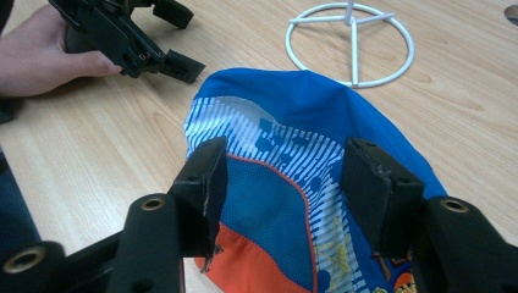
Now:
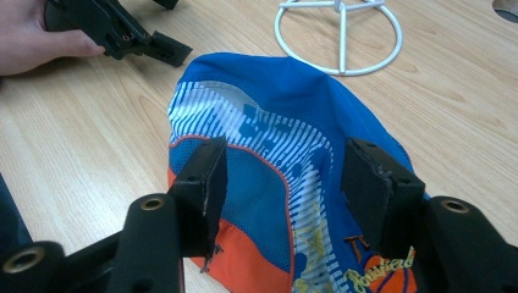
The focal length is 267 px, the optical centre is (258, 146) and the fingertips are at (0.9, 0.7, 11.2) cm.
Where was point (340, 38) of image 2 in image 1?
[351, 51]
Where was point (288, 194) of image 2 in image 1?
[308, 209]
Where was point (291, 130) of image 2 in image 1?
[309, 143]
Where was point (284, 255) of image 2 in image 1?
[305, 273]
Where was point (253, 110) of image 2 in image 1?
[269, 124]
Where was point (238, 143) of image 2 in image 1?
[255, 157]
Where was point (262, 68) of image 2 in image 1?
[278, 82]
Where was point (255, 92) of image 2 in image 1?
[272, 106]
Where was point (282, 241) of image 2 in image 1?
[304, 257]
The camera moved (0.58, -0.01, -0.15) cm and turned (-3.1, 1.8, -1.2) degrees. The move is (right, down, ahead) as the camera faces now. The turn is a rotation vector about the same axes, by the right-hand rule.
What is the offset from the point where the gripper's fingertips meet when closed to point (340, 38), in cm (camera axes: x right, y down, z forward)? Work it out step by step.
Same point in image 1: (351, 51)
Lens distortion: small
Corrected for the turn = (351, 51) rotated by (3.1, -1.8, 1.2) degrees = (346, 37)
Shift in x = 346 - 340 = 6 px, too small to triangulate
Estimated depth ~ 27.2 cm
Right of the camera = (x - centre x) * depth / focal length = (340 - 258) * 27.2 / 267 = 8.4 cm
Down from the camera = (y - centre y) * depth / focal length = (38 - 146) * 27.2 / 267 = -11.0 cm
From the fingertips = (right, down, depth) - fingertips = (8.4, -11.0, 27.2) - (0.9, 0.7, 11.2) = (7.5, -11.7, 16.0) cm
Between the fingers? no
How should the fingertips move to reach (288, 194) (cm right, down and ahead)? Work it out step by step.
Same point in image 1: (308, 209)
Lens distortion: small
Corrected for the turn = (308, 209) rotated by (3.1, -1.8, 1.2) degrees = (298, 195)
Shift in x = 298 - 288 = 10 px
Pixels from centre = 298 - 258 = 40 px
Depth = (focal length * move right - pixels from centre * move ahead) / shift = (267 * 0.58 - 40 * (-0.15)) / 10 = (154.86 - (-6)) / 10 = 160.86 / 10 = 16.1 cm
Right of the camera = (x - centre x) * depth / focal length = (288 - 258) * 16.1 / 267 = 1.8 cm
Down from the camera = (y - centre y) * depth / focal length = (194 - 146) * 16.1 / 267 = 2.9 cm
From the fingertips = (right, down, depth) - fingertips = (1.8, 2.9, 16.1) - (0.9, 0.7, 11.2) = (0.9, 2.2, 4.9) cm
Between the fingers? no
